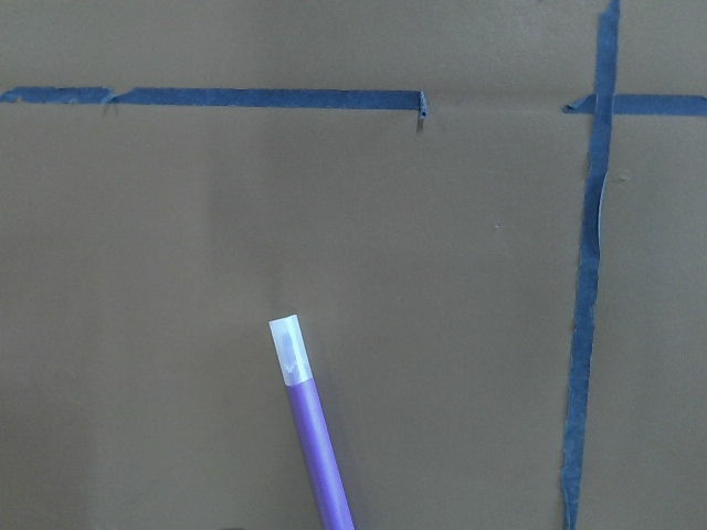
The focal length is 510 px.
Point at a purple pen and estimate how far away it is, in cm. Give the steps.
Pixel: (310, 424)
Endpoints: (297, 429), (325, 421)
Apparent span = √((325 − 297)² + (429 − 421)²) = 29 px
Real span ≈ 1.5 cm
Depth = focal length × real span ÷ apparent span = 510 × 1.5 ÷ 29 = 26.4 cm
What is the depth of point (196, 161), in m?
0.29
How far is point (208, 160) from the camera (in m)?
0.29
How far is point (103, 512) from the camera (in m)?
0.30
